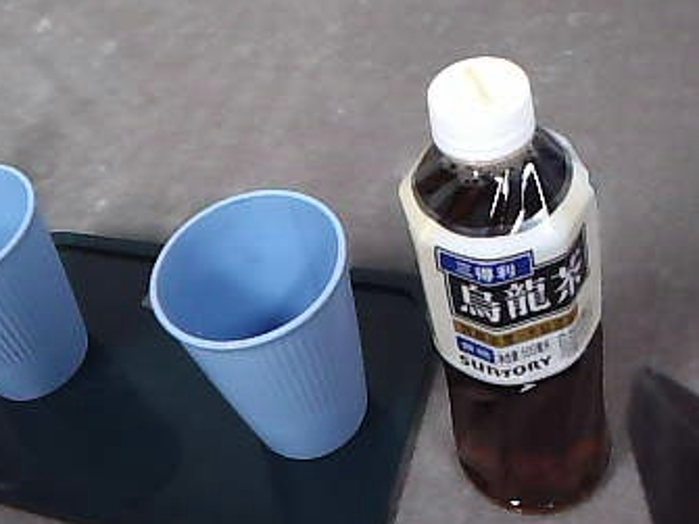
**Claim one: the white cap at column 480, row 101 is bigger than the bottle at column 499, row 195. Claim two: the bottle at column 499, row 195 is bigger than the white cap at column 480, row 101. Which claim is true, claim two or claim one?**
claim two

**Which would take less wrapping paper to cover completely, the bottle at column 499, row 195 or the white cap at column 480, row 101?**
the white cap

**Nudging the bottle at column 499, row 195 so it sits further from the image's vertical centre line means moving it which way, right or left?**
right

